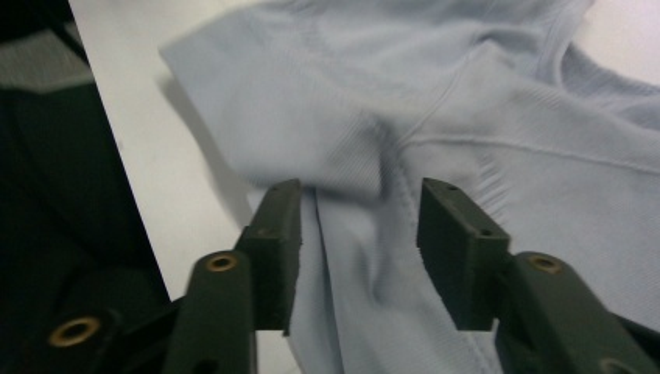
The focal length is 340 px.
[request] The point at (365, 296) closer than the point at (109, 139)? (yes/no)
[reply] Yes
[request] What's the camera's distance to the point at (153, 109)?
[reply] 21.6cm
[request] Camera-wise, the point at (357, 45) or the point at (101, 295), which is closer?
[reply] The point at (357, 45)
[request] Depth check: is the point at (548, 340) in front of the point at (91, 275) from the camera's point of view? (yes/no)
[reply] Yes
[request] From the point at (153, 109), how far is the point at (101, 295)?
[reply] 15.5cm
